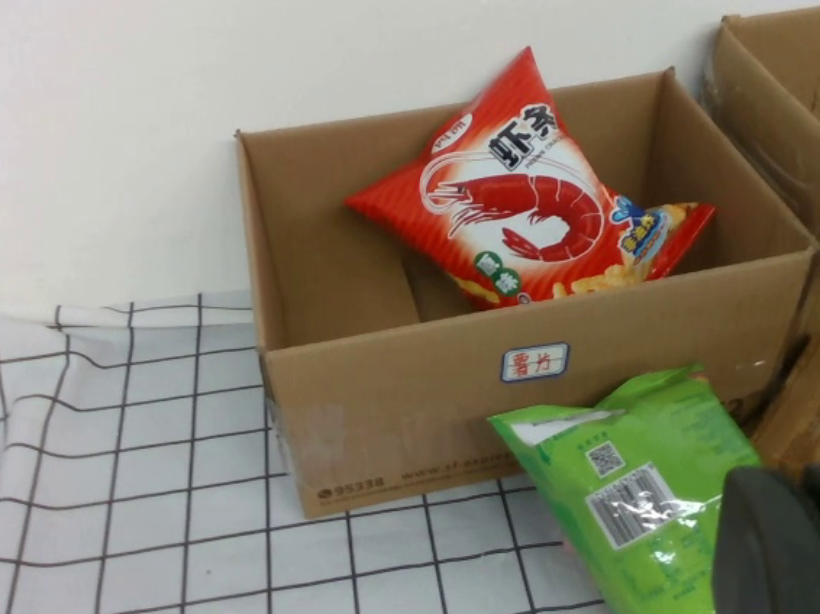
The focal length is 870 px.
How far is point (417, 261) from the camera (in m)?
0.678
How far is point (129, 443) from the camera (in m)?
0.590
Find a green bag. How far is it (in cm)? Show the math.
Position in the image: (638, 484)
Edges: (576, 549), (747, 440)
Apparent size = √((747 - 576)² + (549 - 440)²) = 203 px
Physical size ≈ 10.3 cm
Depth = focal length × physical size / apparent size = 870 × 10.3 / 203 = 44.1 cm
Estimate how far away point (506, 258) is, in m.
0.562
